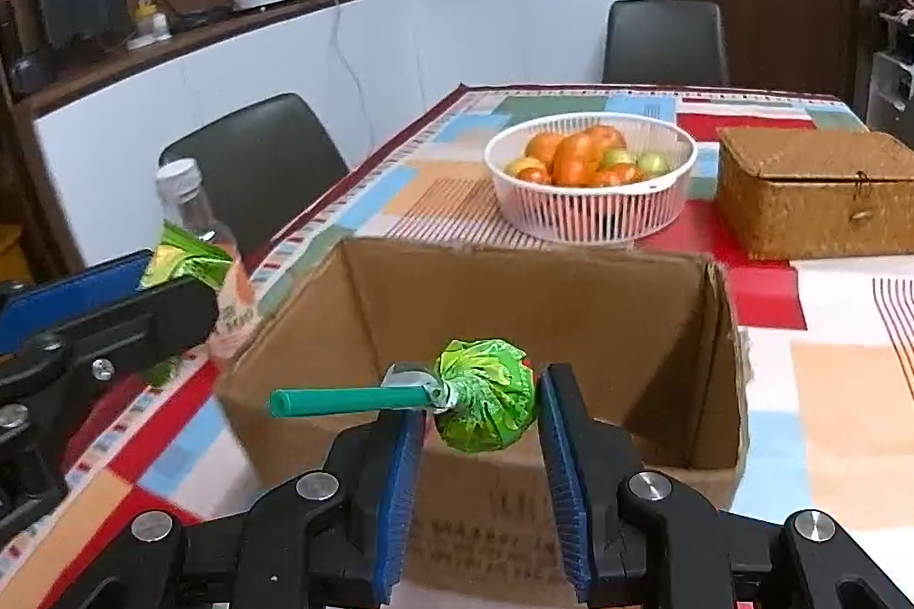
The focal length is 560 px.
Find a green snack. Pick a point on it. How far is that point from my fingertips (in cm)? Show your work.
Where the fingertips would meet: pixel (484, 384), depth ≈ 12.9 cm
Green snack: pixel (490, 384), depth ≈ 11.2 cm
Forward = object depth - fingertip depth = 11.2 - 12.9 = -1.7 cm
Right of the fingertips ≈ 0.1 cm
Down from the fingertips ≈ -0.5 cm
Straight-line distance = √(forward² + right² + down²) = √((-1.7)² + 0.1² + (-0.5)²) = 1.8 cm
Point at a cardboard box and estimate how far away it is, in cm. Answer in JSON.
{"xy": [646, 332], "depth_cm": 31.4}
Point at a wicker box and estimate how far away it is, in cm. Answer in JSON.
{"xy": [797, 192], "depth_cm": 48.7}
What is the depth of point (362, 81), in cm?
174.6
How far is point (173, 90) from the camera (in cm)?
104.5
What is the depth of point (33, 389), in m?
0.074
